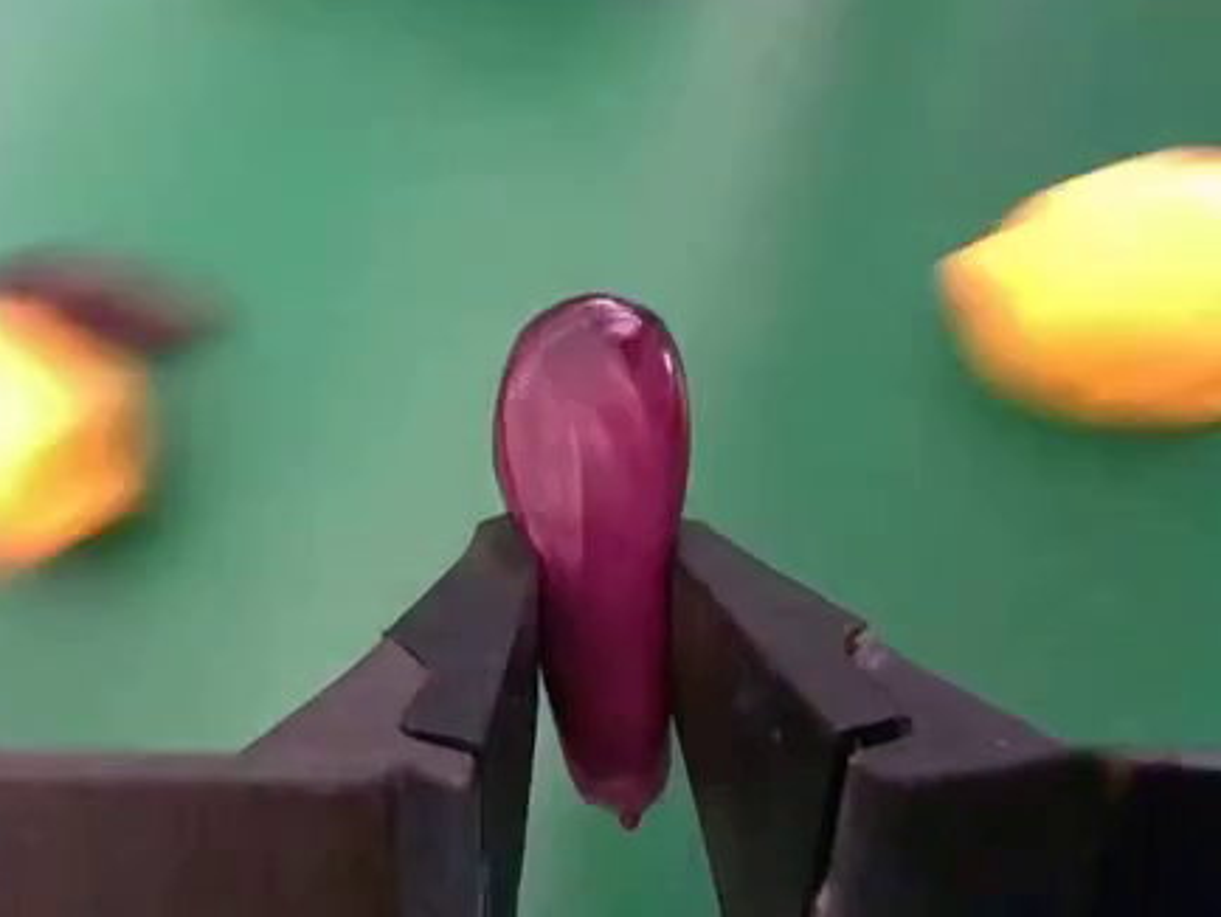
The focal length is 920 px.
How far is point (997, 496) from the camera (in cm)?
20.4
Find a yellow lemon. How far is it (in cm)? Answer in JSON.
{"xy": [1171, 288], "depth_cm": 17.4}
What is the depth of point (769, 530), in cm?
20.6
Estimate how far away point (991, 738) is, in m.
0.058
